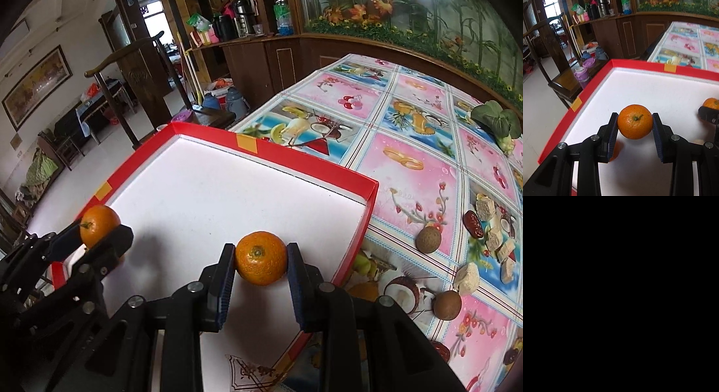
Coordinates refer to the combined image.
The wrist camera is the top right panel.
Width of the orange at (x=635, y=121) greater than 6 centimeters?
No
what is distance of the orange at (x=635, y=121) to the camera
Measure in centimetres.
10.1
